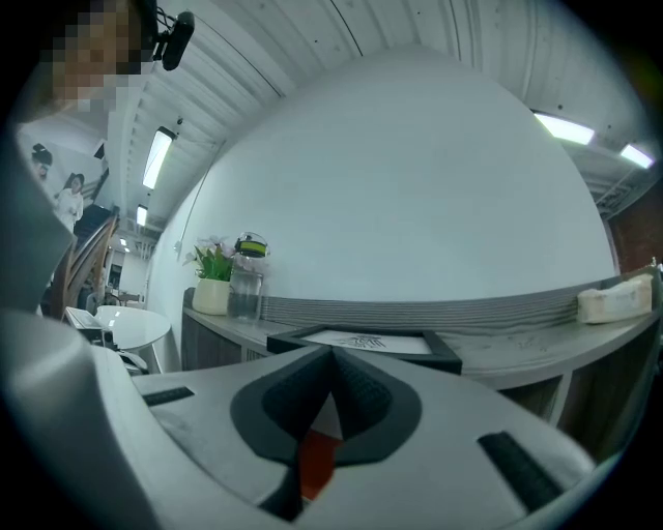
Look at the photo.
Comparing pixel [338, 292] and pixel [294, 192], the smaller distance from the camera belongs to pixel [338, 292].
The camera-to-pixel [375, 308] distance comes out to 21.4 cm.
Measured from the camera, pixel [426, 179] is 23.9 cm away.
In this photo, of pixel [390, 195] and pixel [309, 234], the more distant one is pixel [309, 234].
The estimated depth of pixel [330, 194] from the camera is 32.9 cm.
